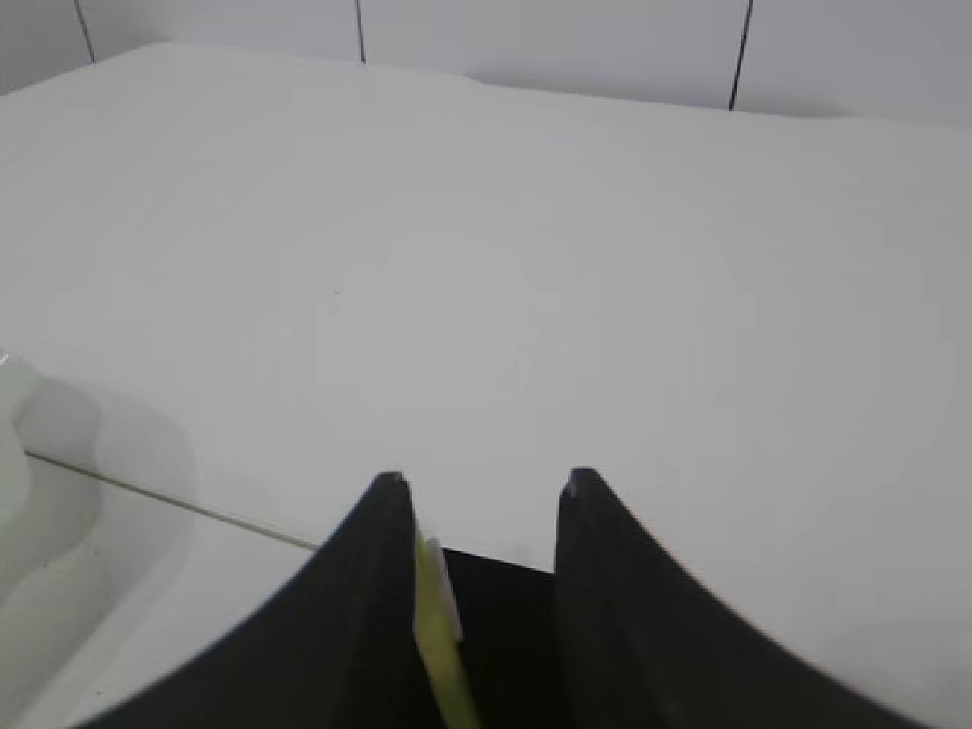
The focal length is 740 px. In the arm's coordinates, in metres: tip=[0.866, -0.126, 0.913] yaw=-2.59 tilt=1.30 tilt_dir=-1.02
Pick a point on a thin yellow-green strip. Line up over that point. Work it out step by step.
Thin yellow-green strip: at (441, 623)
Spot straight below the gripper: (479, 711)
Error right in the picture: about -0.008 m
Error up in the picture: about 0.011 m
Picture right, in the arm's axes = (cos(yaw), sin(yaw)) = (cos(-2.59), sin(-2.59)) = (-0.852, -0.524)
Picture up, in the arm's axes = (-sin(yaw), cos(yaw)) = (0.524, -0.852)
Move = error right * picture right + error up * picture up = -0.008 * (-0.852, -0.524) + 0.011 * (0.524, -0.852) = (0.013, -0.005) m
Goal = tip + move = (0.866, -0.126) + (0.013, -0.005) = (0.879, -0.131) m
Distance to move = sqrt(0.013^2 + (-0.005)^2) = 0.014 m
Lined up before moving (within 0.02 m)? 0.014 < 0.02, so yes
